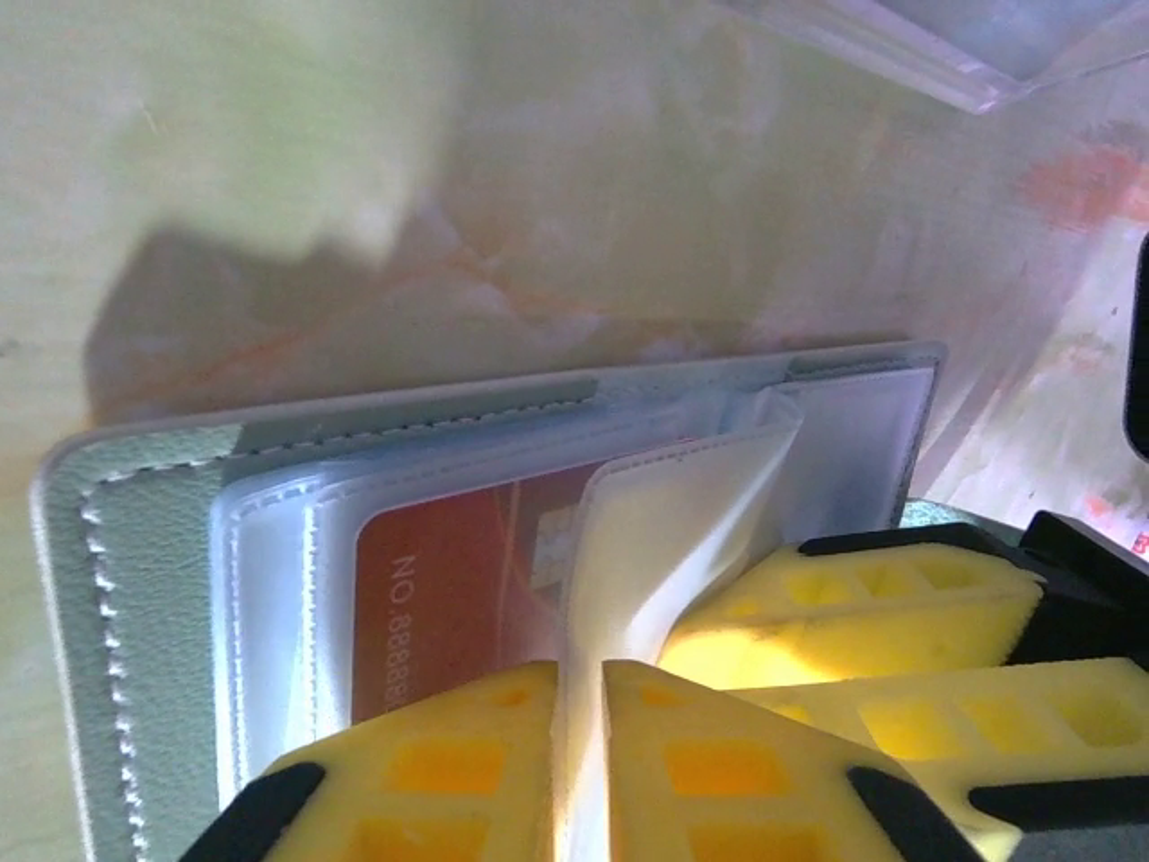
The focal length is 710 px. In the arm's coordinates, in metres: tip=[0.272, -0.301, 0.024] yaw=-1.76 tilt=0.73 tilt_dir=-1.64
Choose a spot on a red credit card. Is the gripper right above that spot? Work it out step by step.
Red credit card: pixel (449, 575)
Going straight down, the gripper lands at: (573, 643)
Gap right in the image ≈ -0.018 m
Gap up in the image ≈ 0.019 m
Image right, in the arm's axes = (cos(yaw), sin(yaw)) = (cos(-1.76), sin(-1.76)) = (-0.188, -0.982)
Image up, in the arm's axes = (-sin(yaw), cos(yaw)) = (0.982, -0.188)
Move = gap right · image right + gap up · image up = -0.018 · (-0.188, -0.982) + 0.019 · (0.982, -0.188) = (0.022, 0.014) m
New position = tip + move = (0.272, -0.301) + (0.022, 0.014) = (0.294, -0.287) m
Length of the move = √(0.022² + 0.014²) = 0.026 m
Lined up (within 0.02 m)? 0.026 ≥ 0.02, so no
